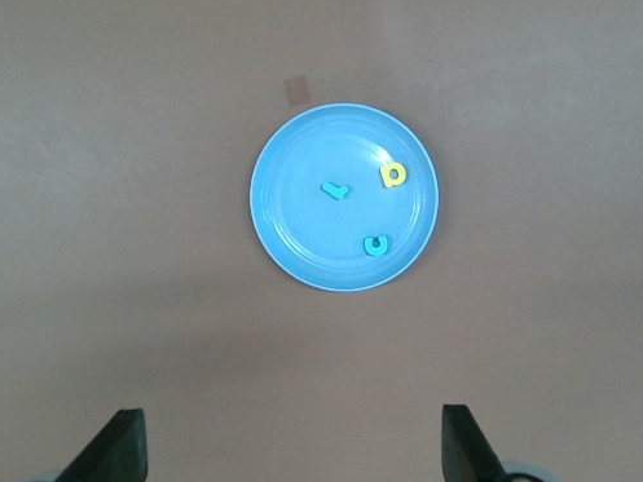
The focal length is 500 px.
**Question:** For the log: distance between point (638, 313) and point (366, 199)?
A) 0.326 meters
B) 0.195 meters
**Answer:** A

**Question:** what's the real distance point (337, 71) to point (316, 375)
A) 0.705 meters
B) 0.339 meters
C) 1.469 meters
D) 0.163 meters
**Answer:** B

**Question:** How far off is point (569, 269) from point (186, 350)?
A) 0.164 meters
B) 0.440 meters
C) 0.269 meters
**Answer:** B

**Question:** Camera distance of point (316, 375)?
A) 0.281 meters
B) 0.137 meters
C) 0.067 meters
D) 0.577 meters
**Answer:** D

